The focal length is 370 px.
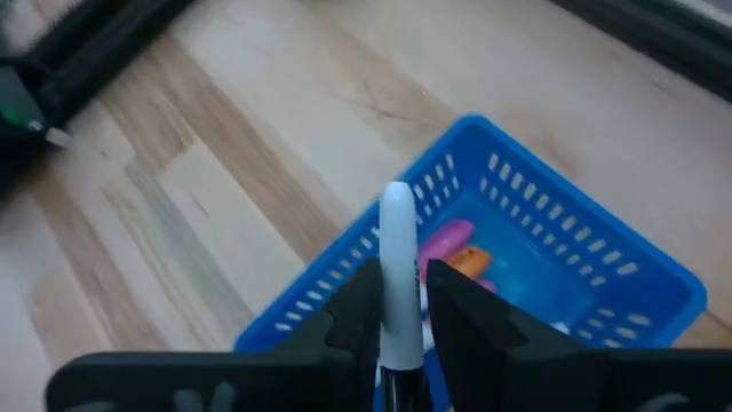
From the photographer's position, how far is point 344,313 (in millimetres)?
72

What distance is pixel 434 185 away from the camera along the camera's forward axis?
0.18 meters

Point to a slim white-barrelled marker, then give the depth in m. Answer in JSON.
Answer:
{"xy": [398, 247], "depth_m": 0.101}

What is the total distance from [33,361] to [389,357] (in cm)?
28.6

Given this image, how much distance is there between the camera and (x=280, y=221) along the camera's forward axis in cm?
23.6

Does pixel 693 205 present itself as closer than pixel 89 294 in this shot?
Yes

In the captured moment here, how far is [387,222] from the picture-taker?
10.4 centimetres

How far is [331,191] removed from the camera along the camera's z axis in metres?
0.23

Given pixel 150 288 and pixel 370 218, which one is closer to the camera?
pixel 370 218

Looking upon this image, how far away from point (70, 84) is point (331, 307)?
0.34 metres

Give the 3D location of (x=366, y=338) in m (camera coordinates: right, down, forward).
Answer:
(0.000, 0.023, 0.067)

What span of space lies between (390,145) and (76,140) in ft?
0.84

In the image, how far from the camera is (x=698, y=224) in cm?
18.3

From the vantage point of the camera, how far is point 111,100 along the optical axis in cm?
29.9

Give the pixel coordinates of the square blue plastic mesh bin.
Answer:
[635,266]

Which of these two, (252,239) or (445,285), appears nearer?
(445,285)

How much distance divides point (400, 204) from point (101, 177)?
27.5 cm

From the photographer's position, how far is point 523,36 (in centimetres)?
23.2

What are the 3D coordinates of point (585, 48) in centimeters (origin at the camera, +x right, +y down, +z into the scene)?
(13.1, -9.5, 22.0)
